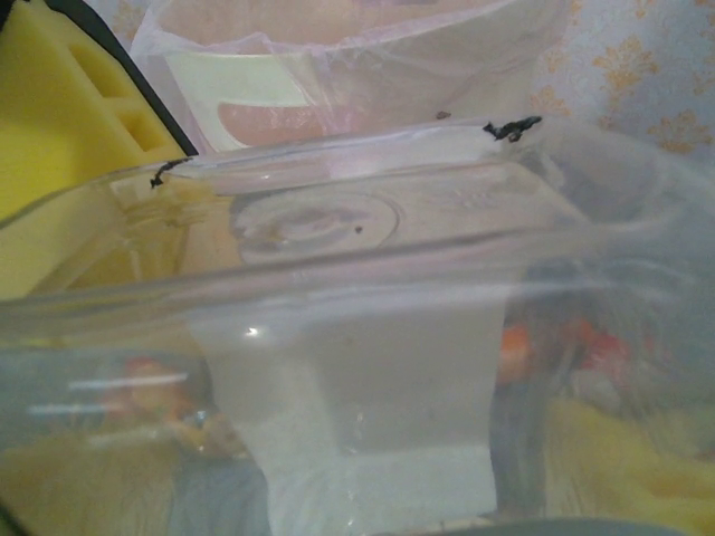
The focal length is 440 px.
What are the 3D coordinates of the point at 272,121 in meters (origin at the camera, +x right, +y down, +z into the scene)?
(-0.048, -0.077, 0.233)

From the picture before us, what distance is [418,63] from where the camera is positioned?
8.03 inches

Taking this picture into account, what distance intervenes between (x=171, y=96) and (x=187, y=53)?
54 millimetres

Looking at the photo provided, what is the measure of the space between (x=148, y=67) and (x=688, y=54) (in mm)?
466

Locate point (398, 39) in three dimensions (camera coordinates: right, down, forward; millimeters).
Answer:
(16, -102, 197)

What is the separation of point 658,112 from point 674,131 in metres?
0.026

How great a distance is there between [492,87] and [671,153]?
1.153 ft

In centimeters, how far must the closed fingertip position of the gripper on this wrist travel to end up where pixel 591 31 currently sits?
50.4

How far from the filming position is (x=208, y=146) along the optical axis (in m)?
0.289

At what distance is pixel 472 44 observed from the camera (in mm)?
209

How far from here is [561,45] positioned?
0.470m

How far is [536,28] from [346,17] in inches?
9.19

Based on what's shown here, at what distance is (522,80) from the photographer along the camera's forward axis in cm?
25.7

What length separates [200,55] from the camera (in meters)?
0.221

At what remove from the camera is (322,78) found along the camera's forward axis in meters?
0.202

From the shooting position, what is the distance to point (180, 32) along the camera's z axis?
1.017 ft

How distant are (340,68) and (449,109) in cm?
6.4

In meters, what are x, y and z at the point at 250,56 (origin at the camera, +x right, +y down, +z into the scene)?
(-0.053, -0.099, 0.207)

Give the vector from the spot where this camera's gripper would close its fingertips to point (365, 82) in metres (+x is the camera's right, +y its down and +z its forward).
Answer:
(0.001, -0.120, 0.110)

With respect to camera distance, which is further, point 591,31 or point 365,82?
point 591,31

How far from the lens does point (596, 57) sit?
456 mm
